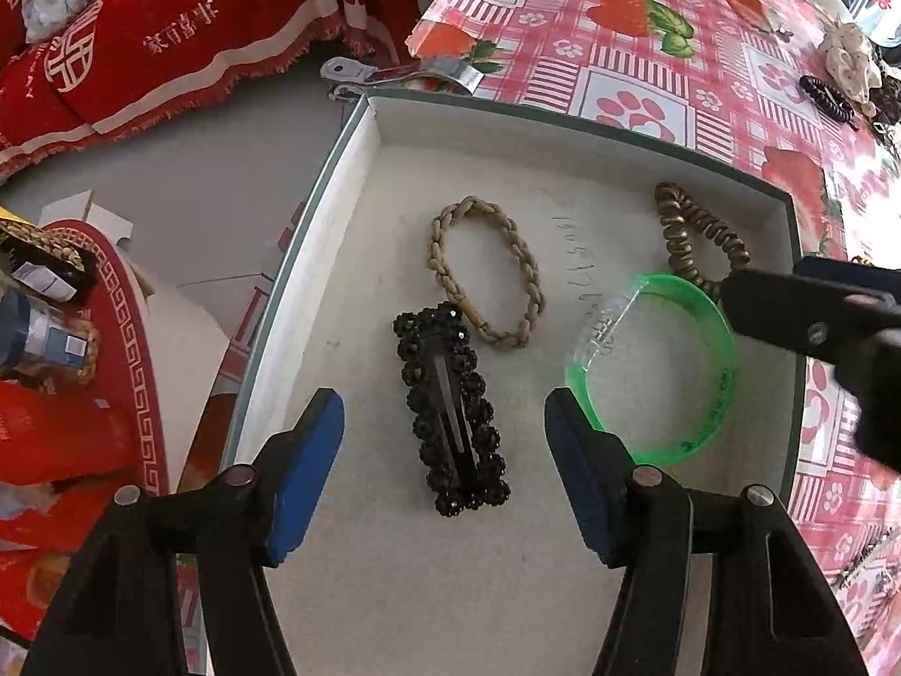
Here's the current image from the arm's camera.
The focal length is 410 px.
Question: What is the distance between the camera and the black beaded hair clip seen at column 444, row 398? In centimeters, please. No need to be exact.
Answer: 14 centimeters from the camera.

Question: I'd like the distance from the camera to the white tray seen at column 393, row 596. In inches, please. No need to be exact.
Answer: About 5 inches.

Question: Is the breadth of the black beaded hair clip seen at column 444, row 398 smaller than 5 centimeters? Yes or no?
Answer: yes

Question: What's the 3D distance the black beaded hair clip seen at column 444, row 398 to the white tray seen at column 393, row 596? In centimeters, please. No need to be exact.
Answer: Around 9 centimeters, point to point.

